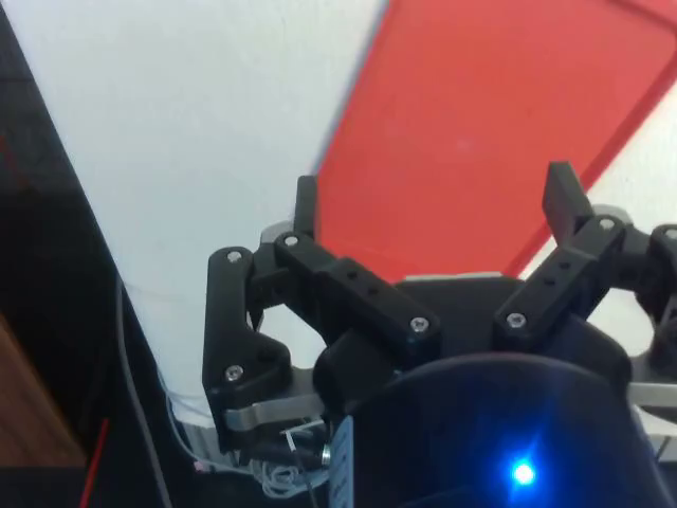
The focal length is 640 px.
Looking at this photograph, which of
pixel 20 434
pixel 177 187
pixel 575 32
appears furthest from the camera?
pixel 20 434

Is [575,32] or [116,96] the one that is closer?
[575,32]

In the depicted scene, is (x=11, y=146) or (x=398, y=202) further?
(x=11, y=146)

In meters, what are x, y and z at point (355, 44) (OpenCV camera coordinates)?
(0.013, -0.187, 0.548)

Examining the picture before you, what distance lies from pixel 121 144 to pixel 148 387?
2.272 ft

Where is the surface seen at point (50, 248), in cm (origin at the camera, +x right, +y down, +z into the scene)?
(-72.0, -4.3, 160.7)

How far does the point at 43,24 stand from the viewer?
1.776ft

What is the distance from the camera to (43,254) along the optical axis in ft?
5.239

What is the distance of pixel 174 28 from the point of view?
54.1 centimetres

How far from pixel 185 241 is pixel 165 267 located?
50mm

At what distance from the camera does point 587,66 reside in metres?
0.557

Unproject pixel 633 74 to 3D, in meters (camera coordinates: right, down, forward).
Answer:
(0.253, -0.165, 0.562)

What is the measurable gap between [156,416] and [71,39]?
2.566 feet

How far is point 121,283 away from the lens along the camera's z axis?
31.17 inches

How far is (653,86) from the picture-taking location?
1.867 feet

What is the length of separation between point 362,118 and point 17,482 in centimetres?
91.0

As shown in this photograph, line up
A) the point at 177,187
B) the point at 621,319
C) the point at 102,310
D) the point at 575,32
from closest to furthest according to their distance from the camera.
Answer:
the point at 575,32, the point at 177,187, the point at 621,319, the point at 102,310

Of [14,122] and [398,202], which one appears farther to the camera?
[14,122]

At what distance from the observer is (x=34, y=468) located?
1.110 metres

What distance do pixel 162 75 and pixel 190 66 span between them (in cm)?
2.8

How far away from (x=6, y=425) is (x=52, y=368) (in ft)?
1.040

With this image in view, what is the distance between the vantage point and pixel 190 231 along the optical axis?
69.9 cm

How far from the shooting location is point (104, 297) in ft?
4.920
